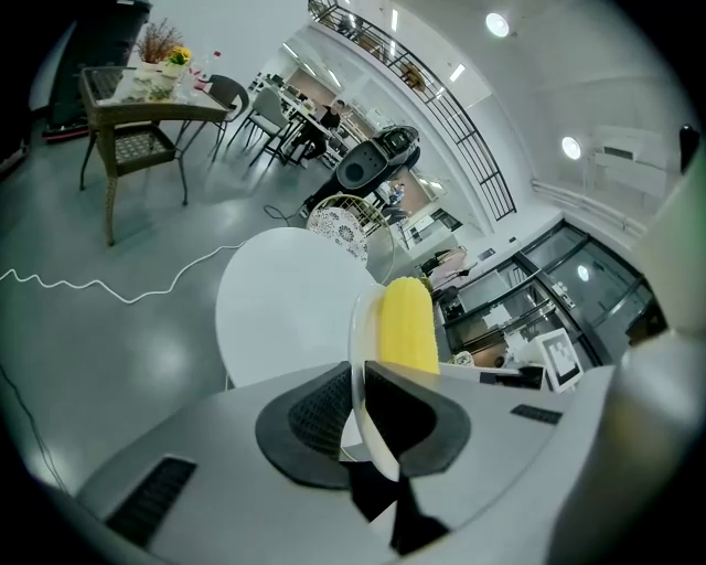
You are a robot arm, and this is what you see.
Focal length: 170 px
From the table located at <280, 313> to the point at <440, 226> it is 5.9 m.
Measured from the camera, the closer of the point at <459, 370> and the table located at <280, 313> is the point at <459, 370>.
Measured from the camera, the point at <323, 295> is 0.4 m away.
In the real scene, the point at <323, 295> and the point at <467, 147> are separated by 5.4 m, point to point.
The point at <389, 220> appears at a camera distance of 2.4 m.
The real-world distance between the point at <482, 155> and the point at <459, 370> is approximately 5.7 m.
